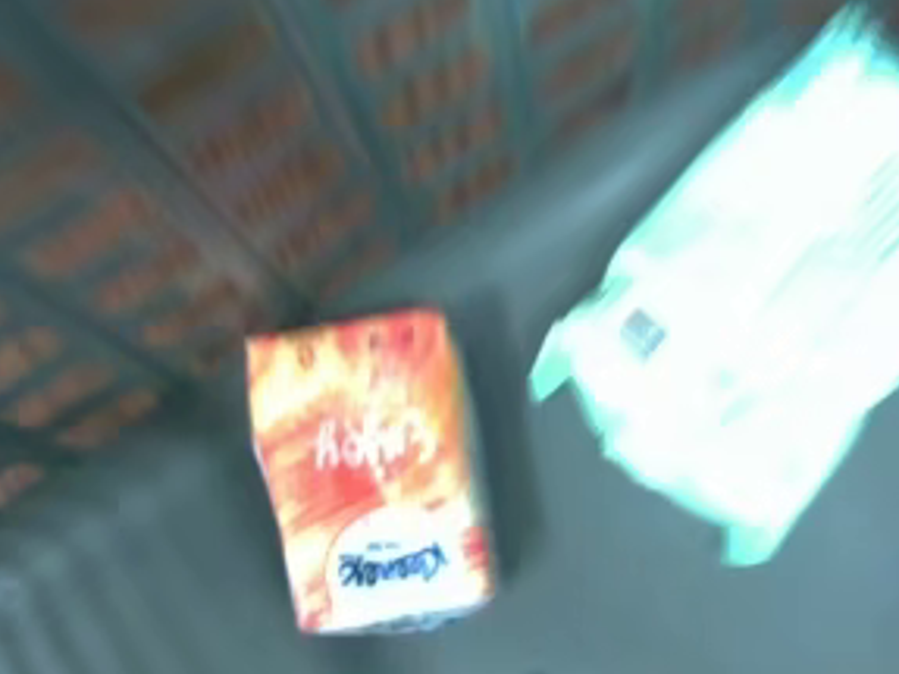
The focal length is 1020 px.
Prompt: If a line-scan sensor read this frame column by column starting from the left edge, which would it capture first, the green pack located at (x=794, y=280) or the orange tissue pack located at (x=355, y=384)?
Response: the orange tissue pack

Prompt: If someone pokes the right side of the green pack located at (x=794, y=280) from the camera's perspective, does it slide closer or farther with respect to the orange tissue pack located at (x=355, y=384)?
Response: closer

